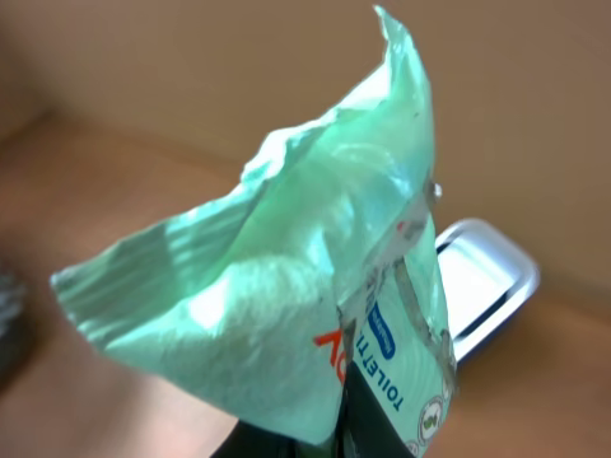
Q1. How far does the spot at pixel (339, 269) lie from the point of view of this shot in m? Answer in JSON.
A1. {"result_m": 0.071}

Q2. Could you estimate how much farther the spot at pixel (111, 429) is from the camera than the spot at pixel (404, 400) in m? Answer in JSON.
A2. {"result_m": 0.299}

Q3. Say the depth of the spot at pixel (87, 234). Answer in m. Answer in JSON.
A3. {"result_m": 0.553}

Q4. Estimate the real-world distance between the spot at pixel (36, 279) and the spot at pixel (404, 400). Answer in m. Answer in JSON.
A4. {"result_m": 0.554}

